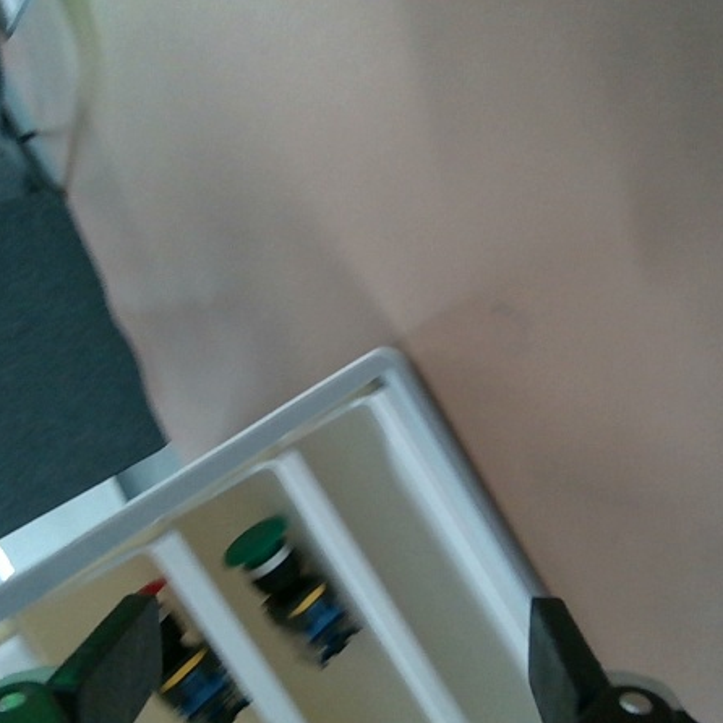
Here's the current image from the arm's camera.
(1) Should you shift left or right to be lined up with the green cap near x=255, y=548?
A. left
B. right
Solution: A
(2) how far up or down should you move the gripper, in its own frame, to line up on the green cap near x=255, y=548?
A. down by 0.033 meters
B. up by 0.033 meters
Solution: A
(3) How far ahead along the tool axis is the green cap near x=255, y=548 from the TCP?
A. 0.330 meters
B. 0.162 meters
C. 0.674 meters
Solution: B
